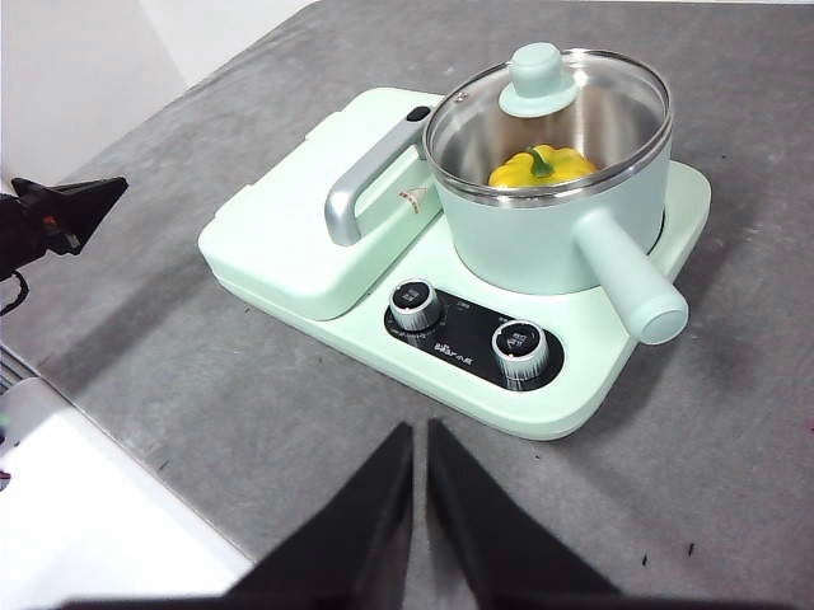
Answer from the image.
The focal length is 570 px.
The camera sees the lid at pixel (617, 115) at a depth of 389 mm.
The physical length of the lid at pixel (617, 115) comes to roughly 155 mm.
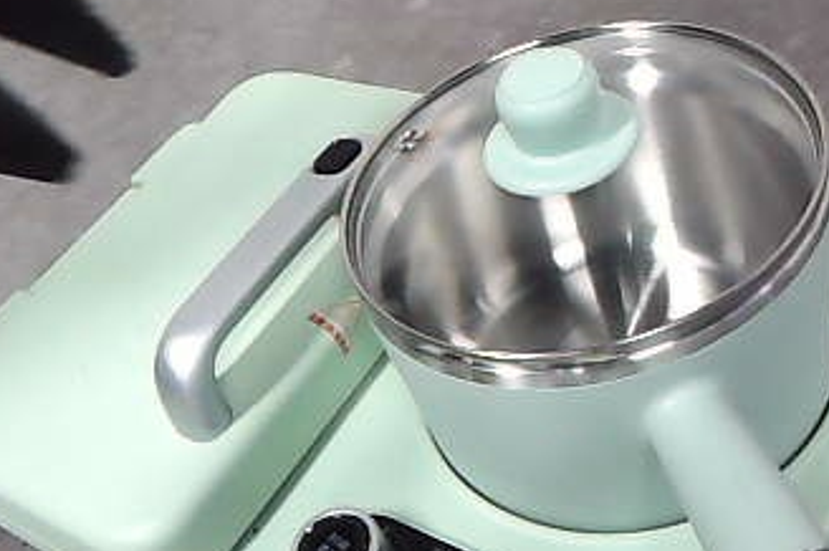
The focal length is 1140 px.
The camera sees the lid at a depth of 347 mm.
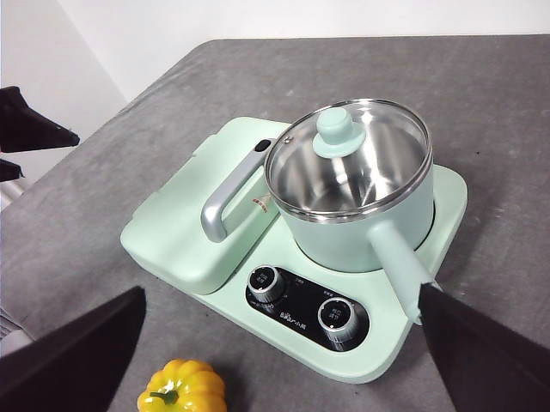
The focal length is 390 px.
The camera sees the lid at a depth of 346 mm.
